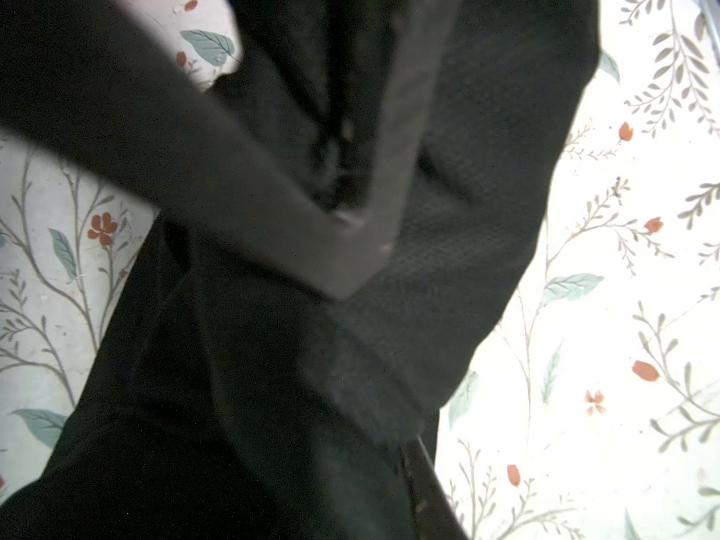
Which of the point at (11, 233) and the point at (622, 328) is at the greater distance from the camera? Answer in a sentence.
The point at (11, 233), it's more distant.
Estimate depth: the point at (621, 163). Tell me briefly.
Close to 14 cm.
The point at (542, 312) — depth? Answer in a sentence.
I'd estimate 13 cm.
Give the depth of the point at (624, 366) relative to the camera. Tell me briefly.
13 cm, roughly.
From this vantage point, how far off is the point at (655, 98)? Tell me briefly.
Depth: 14 cm.
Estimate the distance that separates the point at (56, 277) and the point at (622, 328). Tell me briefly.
Around 27 cm, point to point.
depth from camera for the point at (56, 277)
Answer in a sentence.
It's roughly 15 cm from the lens.
